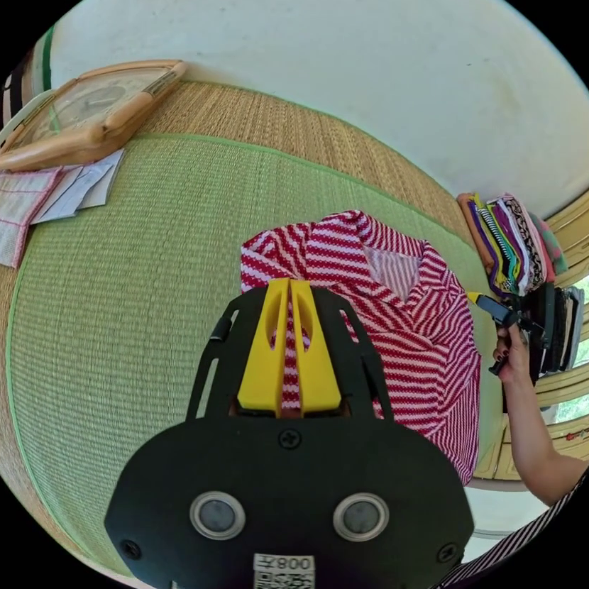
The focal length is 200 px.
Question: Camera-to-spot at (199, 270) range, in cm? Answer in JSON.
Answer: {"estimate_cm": 21.6}

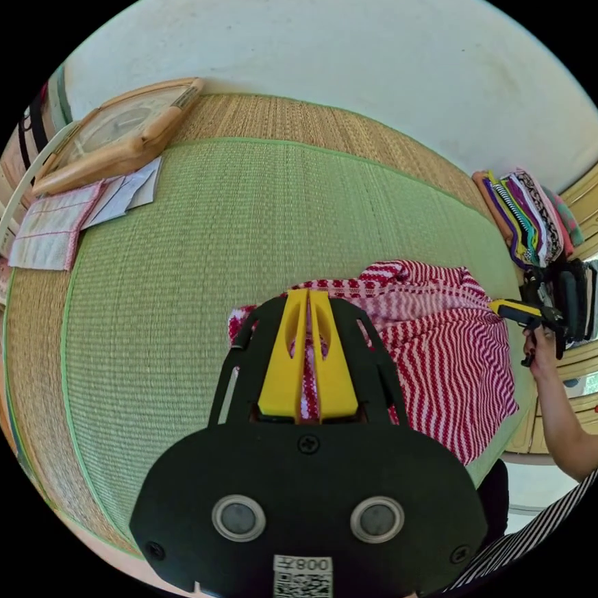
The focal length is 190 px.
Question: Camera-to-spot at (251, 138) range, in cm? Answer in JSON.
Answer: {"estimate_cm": 30.6}

